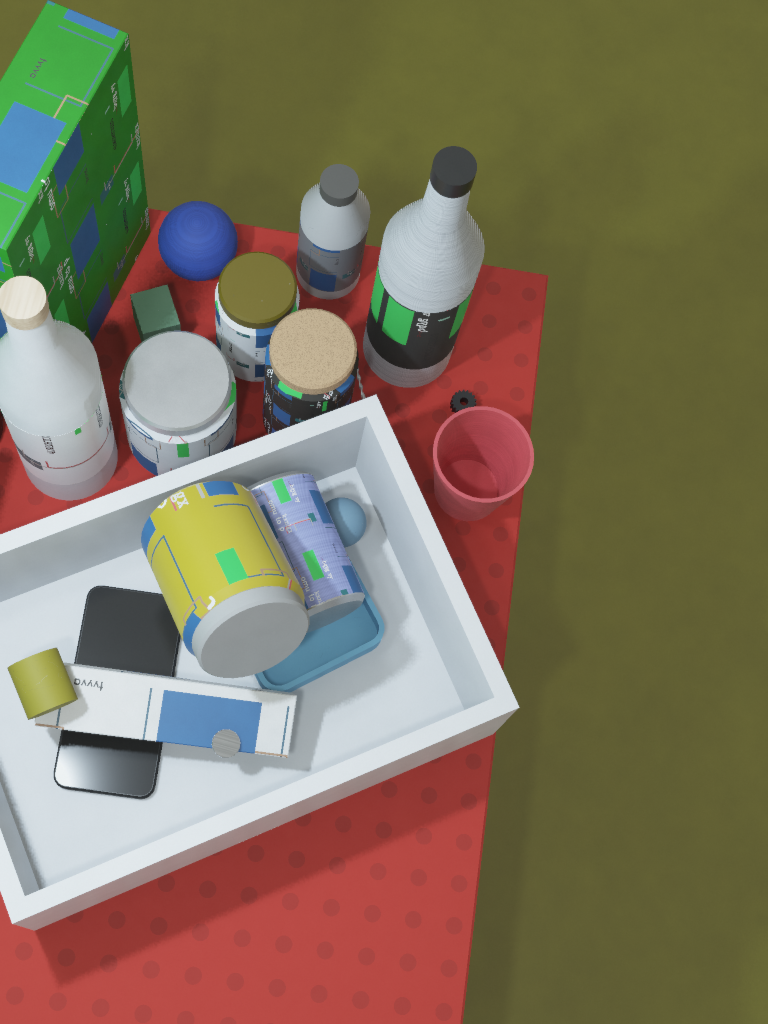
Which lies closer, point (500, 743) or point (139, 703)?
point (139, 703)

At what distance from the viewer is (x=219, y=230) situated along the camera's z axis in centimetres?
125.8

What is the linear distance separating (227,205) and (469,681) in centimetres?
108.6

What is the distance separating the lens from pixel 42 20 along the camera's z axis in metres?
1.040

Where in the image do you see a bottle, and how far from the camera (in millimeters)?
(53,396), 1050 millimeters

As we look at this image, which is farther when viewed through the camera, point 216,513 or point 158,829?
point 158,829

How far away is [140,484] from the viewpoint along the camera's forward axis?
112.5cm

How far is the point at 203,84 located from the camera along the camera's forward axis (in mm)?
2113

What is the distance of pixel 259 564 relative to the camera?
3.421 feet

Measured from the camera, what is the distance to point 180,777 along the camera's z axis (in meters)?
1.179

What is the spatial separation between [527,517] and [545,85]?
643 millimetres

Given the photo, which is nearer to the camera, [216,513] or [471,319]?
[216,513]

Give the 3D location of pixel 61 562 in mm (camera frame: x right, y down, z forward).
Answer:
(-249, 39, 1178)

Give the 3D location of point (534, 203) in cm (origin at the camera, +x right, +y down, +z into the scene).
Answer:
(20.7, -42.5, 210.5)

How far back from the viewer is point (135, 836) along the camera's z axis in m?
1.163

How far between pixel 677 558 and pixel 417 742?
0.957 metres

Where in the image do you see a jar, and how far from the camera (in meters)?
(252, 309), 1.175 meters

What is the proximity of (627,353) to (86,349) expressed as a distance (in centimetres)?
112.3

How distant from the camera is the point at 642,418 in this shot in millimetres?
2023
